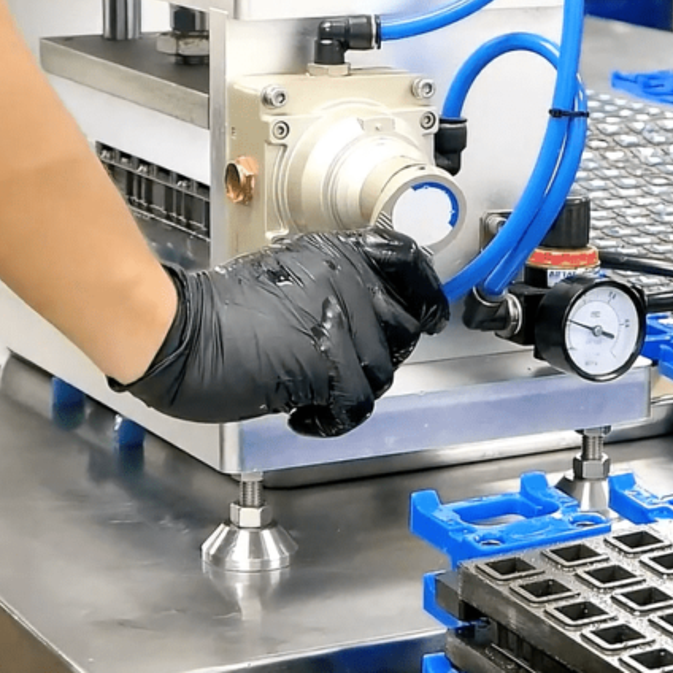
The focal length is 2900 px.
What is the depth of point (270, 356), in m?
1.36
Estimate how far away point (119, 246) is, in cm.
130.4
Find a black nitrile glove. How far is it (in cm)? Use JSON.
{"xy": [296, 332], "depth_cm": 137.2}
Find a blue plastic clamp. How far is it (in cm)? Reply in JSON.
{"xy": [496, 535], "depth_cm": 136.6}
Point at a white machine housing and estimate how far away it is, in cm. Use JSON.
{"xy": [194, 129], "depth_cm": 155.2}
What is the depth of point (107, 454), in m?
1.63
